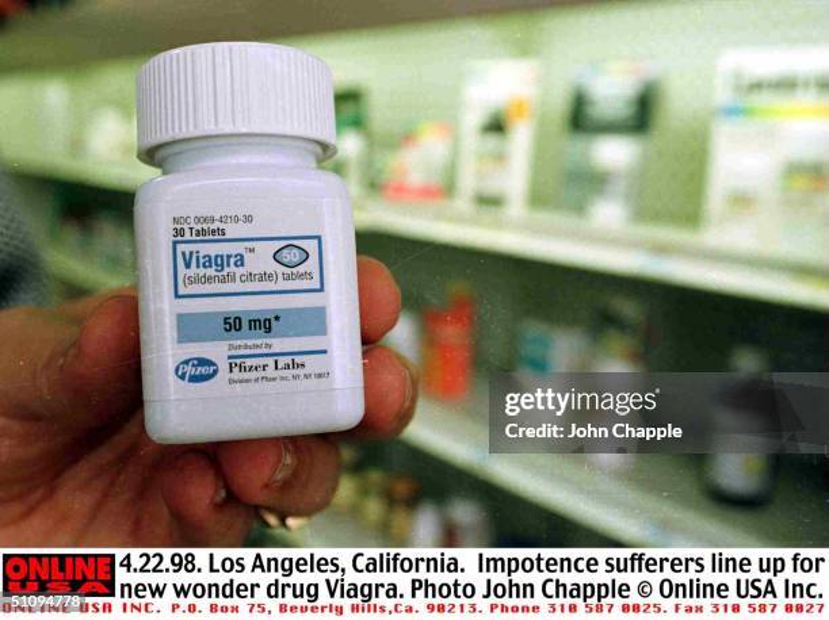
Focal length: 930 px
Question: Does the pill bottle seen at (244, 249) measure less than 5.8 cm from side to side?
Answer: yes

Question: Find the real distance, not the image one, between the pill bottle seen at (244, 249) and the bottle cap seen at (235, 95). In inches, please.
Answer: about 1 in

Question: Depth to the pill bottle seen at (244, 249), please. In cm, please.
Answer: about 17 cm

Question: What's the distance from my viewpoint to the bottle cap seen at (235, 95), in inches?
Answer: about 7 in

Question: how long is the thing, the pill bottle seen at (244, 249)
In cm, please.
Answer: about 7 cm

